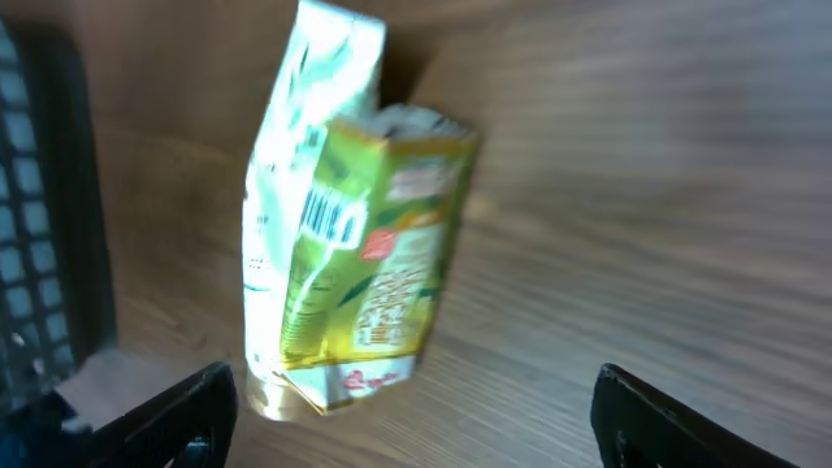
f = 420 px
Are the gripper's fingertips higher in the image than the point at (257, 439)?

Yes.

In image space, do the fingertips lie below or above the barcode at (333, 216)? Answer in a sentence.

In the picture, the fingertips are below the barcode at (333, 216).

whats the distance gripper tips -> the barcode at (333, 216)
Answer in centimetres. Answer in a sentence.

The gap between the jaw tips and the barcode at (333, 216) is about 8.9 centimeters.

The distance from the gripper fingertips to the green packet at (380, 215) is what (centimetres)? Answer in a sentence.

The straight-line distance between the gripper tips and the green packet at (380, 215) is 8.5 centimeters.

